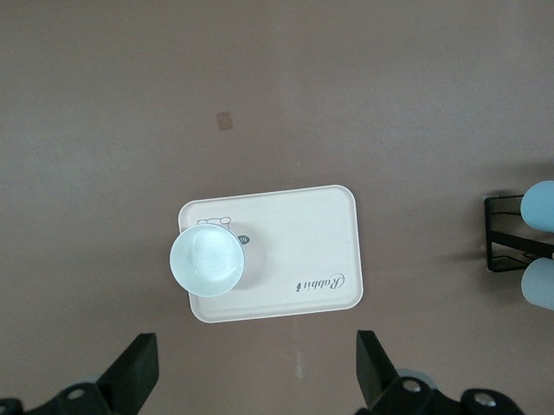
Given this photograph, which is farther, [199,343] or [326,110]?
[199,343]

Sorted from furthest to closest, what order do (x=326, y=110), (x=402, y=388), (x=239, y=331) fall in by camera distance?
(x=239, y=331) > (x=326, y=110) > (x=402, y=388)

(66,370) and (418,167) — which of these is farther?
(66,370)

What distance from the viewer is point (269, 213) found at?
22.95 inches

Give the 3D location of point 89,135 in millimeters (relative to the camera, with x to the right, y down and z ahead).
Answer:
(-329, -132, 576)

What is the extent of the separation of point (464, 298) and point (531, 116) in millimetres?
332

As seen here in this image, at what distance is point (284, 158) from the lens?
57.4 cm

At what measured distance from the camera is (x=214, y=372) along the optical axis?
2.014 ft

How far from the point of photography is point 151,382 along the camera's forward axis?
0.141 metres

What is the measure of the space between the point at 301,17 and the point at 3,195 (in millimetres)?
604

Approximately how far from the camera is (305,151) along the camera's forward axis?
57.2 centimetres

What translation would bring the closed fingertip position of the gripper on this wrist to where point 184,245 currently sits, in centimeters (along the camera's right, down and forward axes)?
(-14.8, -0.4, 39.4)

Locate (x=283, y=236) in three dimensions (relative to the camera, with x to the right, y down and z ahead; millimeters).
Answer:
(7, 44, 586)

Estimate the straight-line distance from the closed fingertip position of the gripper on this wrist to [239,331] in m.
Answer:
0.472

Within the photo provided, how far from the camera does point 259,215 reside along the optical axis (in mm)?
584

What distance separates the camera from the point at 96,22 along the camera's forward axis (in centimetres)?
55.7

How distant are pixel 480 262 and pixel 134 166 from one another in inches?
24.76

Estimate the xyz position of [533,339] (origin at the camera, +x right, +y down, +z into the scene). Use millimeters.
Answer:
(456, 230, 597)

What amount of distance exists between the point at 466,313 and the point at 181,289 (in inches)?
20.13

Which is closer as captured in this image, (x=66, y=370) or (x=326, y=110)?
(x=326, y=110)

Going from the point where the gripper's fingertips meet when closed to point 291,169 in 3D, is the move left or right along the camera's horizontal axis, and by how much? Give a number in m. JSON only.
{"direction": "right", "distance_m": 0.030}

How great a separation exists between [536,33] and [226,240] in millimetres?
614

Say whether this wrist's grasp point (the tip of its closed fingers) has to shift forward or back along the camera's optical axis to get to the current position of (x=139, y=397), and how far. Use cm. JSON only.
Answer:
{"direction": "back", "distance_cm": 3.3}

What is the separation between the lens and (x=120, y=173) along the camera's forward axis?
58.2 cm

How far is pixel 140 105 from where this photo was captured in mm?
570

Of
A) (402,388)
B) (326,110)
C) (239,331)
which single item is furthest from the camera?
(239,331)

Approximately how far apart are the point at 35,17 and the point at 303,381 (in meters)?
0.784
